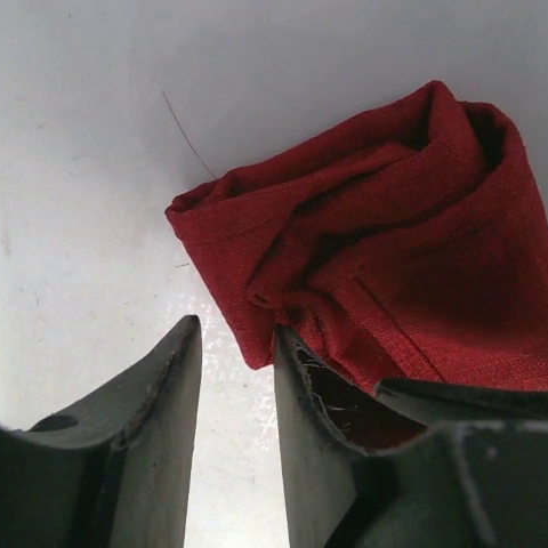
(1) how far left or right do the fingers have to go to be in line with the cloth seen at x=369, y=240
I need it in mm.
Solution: right by 37 mm
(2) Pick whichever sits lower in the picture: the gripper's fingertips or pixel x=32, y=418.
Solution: pixel x=32, y=418
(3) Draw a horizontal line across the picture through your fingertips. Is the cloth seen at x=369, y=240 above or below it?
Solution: above
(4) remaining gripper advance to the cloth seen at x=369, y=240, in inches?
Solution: ~0.5 in
